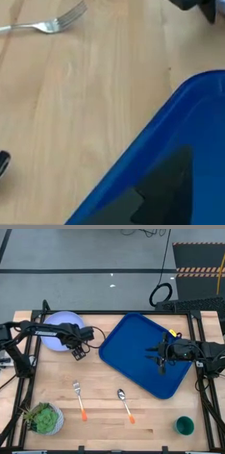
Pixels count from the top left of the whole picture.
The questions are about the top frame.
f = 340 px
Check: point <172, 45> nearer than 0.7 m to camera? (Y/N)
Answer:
Y
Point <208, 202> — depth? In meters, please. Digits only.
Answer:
0.282
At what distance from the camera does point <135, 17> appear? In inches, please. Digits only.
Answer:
18.3
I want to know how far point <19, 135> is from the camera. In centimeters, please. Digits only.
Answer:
34.1
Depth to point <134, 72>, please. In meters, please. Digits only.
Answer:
0.393
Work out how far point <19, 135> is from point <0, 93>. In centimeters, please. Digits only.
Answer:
6.1
